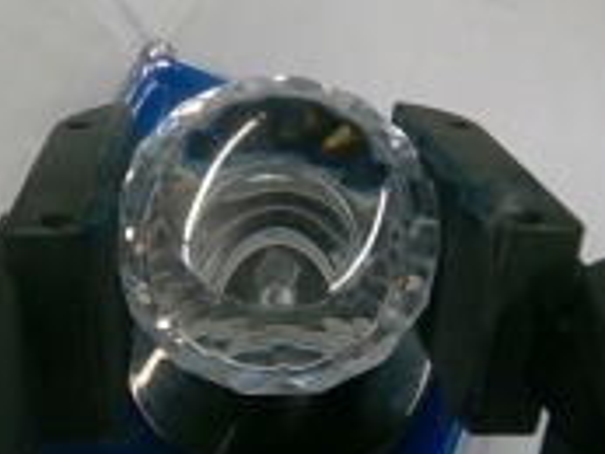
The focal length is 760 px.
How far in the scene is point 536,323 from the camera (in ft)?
0.279

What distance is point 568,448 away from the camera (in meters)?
0.081

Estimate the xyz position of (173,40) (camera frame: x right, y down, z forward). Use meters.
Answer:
(-0.030, -0.043, 0.172)

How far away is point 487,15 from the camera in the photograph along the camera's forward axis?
17.6cm

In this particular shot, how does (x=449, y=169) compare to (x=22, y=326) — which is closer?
(x=22, y=326)

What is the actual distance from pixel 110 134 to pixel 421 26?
0.097 m

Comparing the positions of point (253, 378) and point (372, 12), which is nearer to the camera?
point (253, 378)

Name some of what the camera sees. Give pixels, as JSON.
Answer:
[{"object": "faceted glass knob", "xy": [281, 228]}]

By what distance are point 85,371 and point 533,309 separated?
49mm

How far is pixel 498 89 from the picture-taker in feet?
0.558

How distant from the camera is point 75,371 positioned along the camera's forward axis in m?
0.082

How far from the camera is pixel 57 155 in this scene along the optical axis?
0.095m

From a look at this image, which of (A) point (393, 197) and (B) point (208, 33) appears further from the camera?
(B) point (208, 33)

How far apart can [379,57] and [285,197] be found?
0.084 m

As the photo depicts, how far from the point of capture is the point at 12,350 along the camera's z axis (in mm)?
67

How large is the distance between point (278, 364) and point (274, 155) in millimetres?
27

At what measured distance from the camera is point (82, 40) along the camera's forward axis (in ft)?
0.561

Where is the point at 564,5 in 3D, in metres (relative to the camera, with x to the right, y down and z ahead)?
(0.059, -0.050, 0.177)
